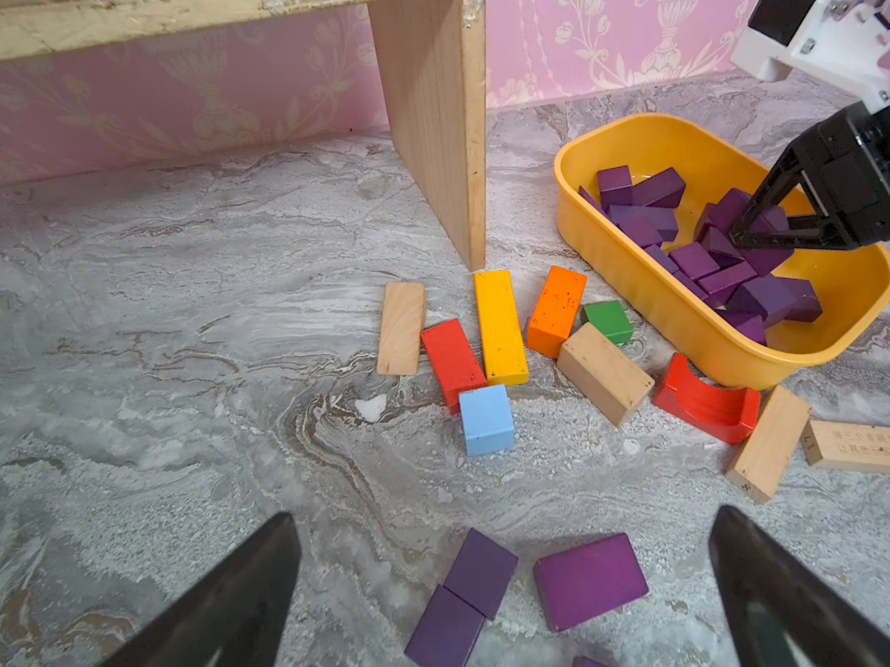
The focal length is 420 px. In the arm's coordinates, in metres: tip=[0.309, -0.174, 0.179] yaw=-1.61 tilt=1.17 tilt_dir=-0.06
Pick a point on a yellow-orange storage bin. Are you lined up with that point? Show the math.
Yellow-orange storage bin: at (715, 339)
Spot straight below the gripper: (488, 603)
Error right in the image ~ 0.143 m
Error up in the image ~ 0.130 m
Image right, in the arm's axes = (cos(yaw), sin(yaw)) = (cos(-1.61), sin(-1.61)) = (-0.039, -0.999)
Image up, in the arm's axes = (-sin(yaw), cos(yaw)) = (0.999, -0.039)
Move = error right * image right + error up * image up = 0.143 * (-0.039, -0.999) + 0.130 * (0.999, -0.039) = (0.124, -0.148) m
New position = tip + move = (0.309, -0.174) + (0.124, -0.148) = (0.433, -0.322) m
Length of the move = sqrt(0.124**2 + (-0.148)**2) = 0.193 m
Lined up (within 0.02 m)? 0.193 >= 0.02, so no
